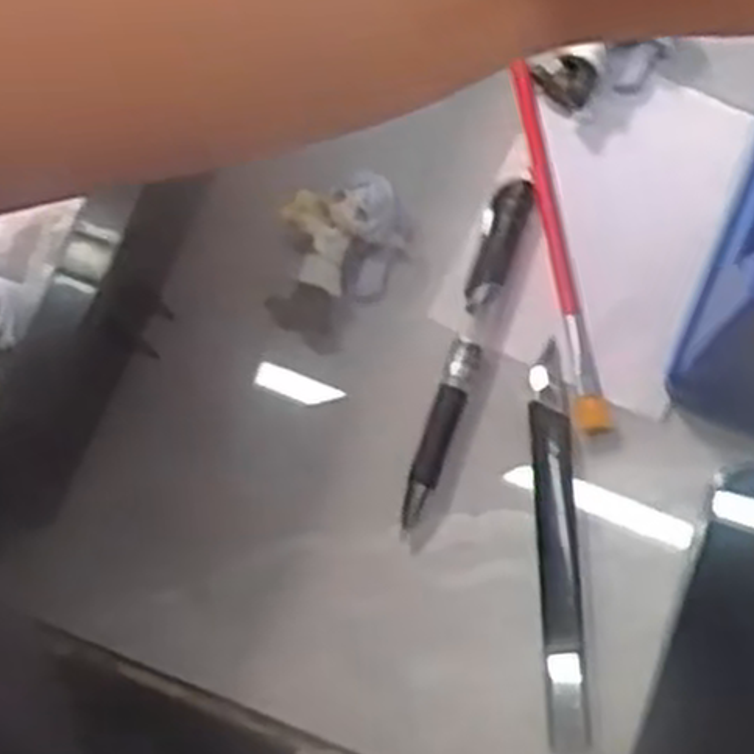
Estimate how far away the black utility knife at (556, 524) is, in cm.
44.5
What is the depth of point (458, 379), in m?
0.458
